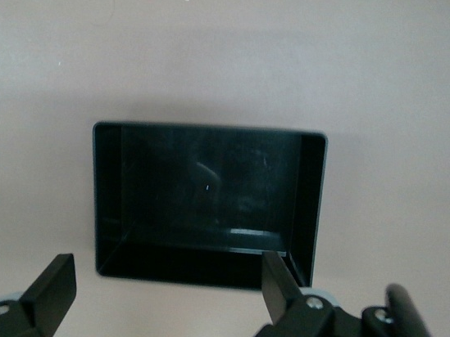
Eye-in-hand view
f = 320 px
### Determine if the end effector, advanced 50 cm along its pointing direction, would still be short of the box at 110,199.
No.

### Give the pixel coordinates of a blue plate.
Not in the image.

